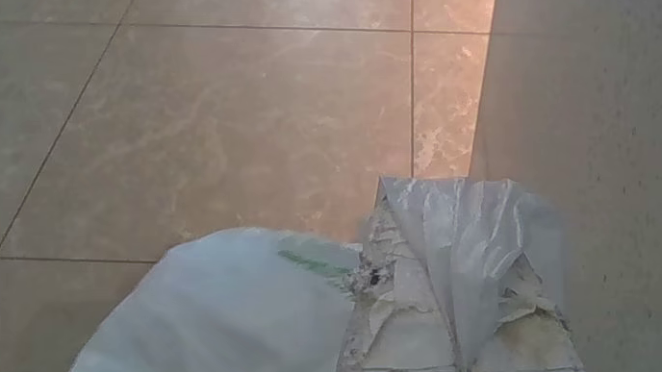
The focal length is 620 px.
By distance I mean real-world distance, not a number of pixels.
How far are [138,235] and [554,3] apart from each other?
76.1cm

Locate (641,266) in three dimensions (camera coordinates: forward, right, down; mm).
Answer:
(219, 115, 30)

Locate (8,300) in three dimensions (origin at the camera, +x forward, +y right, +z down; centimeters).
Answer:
(90.1, -44.9, 16.2)

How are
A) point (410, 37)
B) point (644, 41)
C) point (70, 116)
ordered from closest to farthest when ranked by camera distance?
point (644, 41)
point (70, 116)
point (410, 37)

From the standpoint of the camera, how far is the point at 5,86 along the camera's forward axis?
1.253m

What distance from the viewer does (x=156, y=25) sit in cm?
138.4

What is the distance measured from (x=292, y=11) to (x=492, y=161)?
928 mm

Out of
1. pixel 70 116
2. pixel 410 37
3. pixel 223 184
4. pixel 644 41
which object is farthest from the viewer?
pixel 410 37

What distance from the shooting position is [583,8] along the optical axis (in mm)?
310

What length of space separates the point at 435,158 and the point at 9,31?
3.103 feet

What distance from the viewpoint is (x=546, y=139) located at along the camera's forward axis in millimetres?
370

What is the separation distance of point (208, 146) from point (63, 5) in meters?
0.601

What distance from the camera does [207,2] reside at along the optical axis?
1441 millimetres

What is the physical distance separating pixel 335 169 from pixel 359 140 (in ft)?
0.269

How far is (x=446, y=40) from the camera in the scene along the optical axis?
1306 millimetres

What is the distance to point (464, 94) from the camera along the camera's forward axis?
3.867 feet

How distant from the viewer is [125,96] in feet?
3.988

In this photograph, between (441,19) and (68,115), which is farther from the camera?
(441,19)

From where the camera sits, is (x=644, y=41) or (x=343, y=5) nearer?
(x=644, y=41)

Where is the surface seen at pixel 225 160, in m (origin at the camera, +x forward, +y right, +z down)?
(1.084, -0.176, -0.042)

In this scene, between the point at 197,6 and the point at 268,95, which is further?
the point at 197,6

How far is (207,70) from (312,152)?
1.053 ft

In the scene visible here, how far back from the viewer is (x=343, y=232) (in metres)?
0.942
